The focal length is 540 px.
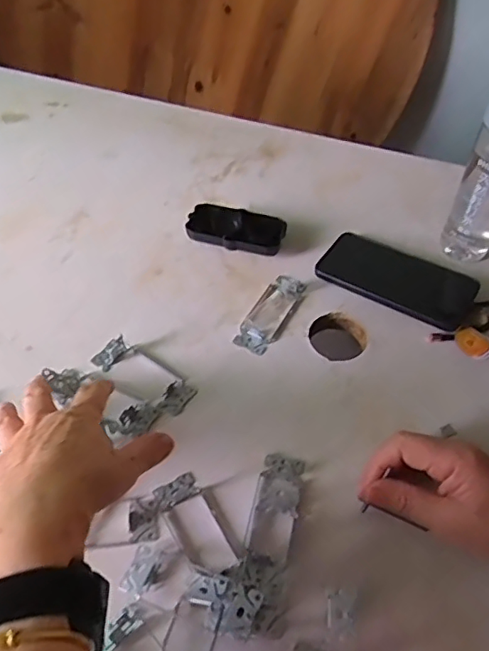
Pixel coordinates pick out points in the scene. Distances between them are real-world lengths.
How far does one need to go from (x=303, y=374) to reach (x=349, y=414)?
0.06 meters

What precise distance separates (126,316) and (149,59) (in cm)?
101.6

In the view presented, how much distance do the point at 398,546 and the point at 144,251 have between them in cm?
40.0

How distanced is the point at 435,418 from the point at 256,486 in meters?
0.21

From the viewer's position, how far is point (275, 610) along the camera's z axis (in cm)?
39.5

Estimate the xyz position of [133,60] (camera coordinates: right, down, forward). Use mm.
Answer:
(-275, -658, 1340)

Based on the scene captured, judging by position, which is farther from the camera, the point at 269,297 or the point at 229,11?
the point at 229,11

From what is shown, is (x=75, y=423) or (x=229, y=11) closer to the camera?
(x=75, y=423)

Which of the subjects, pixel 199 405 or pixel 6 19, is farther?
pixel 6 19

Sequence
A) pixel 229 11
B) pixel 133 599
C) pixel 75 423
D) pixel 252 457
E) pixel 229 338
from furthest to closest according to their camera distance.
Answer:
pixel 229 11 → pixel 229 338 → pixel 252 457 → pixel 133 599 → pixel 75 423

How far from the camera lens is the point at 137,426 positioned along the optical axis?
1.605ft

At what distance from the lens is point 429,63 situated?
1232 mm

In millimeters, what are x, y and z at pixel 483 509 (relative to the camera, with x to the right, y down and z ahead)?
(171, 131, 379)

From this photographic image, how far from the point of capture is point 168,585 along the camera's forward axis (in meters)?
0.41

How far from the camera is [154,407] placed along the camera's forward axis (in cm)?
49.7

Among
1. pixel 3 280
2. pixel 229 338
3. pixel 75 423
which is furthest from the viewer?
pixel 3 280

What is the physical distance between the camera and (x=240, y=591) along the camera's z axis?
1.253ft

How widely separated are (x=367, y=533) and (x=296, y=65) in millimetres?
1167

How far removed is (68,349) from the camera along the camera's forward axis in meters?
0.54

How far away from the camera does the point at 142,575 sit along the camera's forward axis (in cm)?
40.9

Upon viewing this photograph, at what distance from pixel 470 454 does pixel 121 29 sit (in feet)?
4.27

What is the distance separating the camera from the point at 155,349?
0.54 m

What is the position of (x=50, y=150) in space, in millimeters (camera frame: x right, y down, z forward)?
(-256, -232, 723)
